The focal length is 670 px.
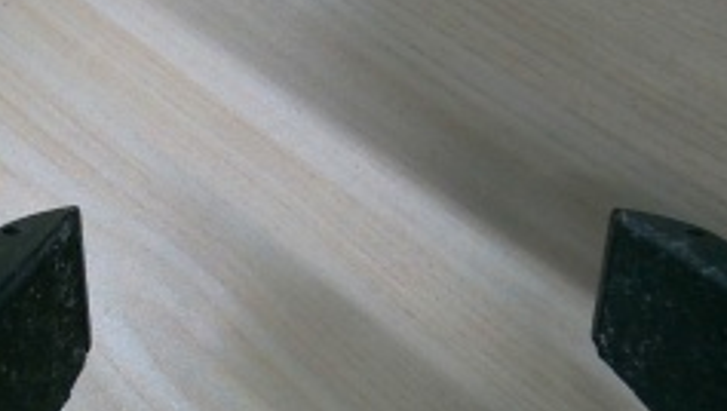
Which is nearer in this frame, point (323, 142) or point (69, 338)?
point (69, 338)

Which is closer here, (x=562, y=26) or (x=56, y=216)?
(x=56, y=216)

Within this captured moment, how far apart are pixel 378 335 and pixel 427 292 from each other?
0.039 feet

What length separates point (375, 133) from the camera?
13.0cm

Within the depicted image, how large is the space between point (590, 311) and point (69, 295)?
8.5 cm

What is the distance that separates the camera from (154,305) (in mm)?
128

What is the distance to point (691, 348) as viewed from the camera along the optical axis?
8.1 centimetres

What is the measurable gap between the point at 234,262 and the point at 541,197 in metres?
0.058

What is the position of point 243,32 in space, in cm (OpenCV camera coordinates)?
(-2.5, -3.6, 13.7)

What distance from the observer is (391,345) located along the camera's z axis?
0.399 ft

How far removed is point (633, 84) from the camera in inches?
4.97

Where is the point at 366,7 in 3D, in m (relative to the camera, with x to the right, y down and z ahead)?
(0.000, -0.040, 0.135)

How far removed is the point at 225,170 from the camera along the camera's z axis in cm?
13.2

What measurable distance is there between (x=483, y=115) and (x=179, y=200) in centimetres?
6.1

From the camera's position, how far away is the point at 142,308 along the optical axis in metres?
0.128

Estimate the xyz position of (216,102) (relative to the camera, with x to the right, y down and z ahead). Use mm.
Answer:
(-30, -21, 135)

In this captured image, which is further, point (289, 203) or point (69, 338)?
point (289, 203)

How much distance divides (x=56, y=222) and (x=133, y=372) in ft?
0.176

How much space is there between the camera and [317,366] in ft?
0.401

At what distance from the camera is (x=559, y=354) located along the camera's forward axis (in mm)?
119

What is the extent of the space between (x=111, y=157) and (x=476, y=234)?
0.247 feet
